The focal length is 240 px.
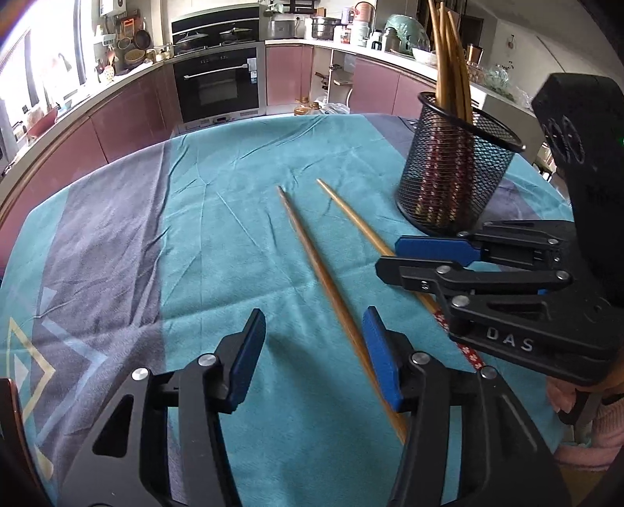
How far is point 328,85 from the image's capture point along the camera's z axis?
1.40m

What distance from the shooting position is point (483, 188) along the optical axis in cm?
13.6

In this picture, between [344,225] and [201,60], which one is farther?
[201,60]

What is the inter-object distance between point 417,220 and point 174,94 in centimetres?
230.1

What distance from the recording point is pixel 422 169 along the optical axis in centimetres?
15.8

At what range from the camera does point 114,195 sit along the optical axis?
187 millimetres

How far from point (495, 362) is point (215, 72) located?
2.36 m

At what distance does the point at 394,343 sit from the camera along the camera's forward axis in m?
0.09

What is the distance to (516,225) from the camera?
120mm

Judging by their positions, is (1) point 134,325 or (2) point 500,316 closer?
(2) point 500,316

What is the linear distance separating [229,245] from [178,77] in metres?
2.24

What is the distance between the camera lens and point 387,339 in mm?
87

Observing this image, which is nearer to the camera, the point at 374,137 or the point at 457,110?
the point at 457,110

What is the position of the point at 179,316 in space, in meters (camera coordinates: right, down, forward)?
(-0.080, 0.039, 0.125)

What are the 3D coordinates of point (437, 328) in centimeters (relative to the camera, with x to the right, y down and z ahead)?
(7.6, 4.7, 13.0)

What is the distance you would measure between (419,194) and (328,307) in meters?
0.11

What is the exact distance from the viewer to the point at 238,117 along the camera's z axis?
195.7 cm

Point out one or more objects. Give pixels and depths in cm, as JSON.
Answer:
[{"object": "cloth", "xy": [234, 218], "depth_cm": 17.6}]
